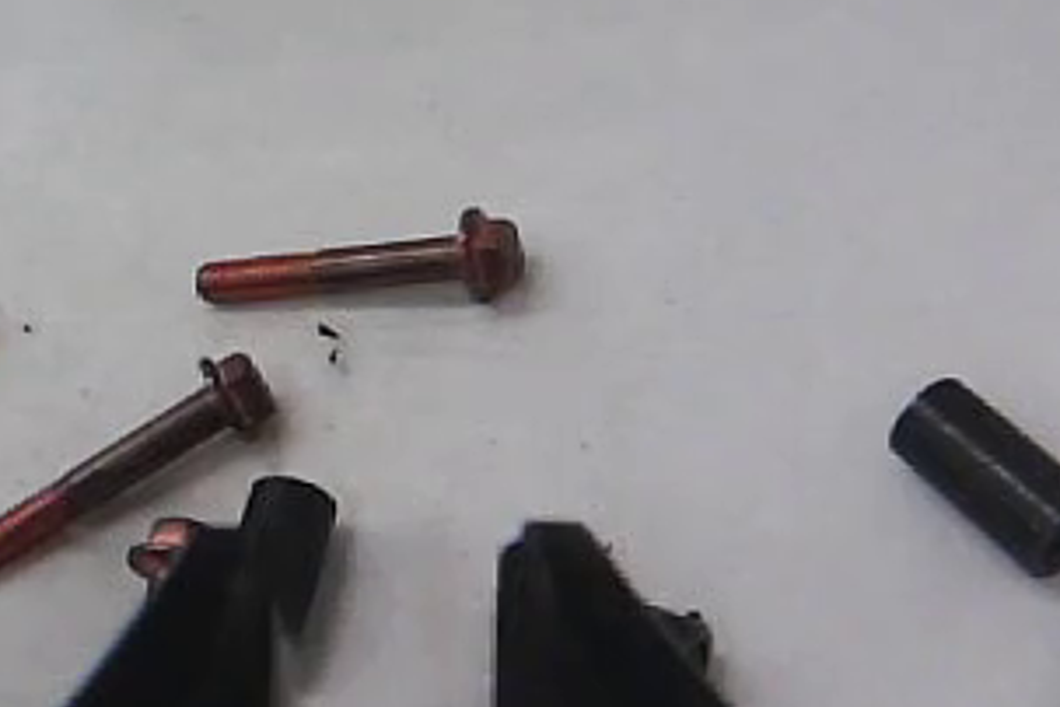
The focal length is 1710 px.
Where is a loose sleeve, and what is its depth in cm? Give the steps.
Pixel: (995, 477)
Edges: (964, 514), (1032, 438)
Size in the image = sqrt((1032 - 964)^2 + (514 - 438)^2) = 102 px
Actual size: about 1.8 cm
Depth = focal length * actual size / size in the image = 1710 * 1.8 / 102 = 30.2 cm
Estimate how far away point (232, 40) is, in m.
0.44
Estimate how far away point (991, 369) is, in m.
0.33
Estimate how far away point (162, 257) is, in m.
0.40
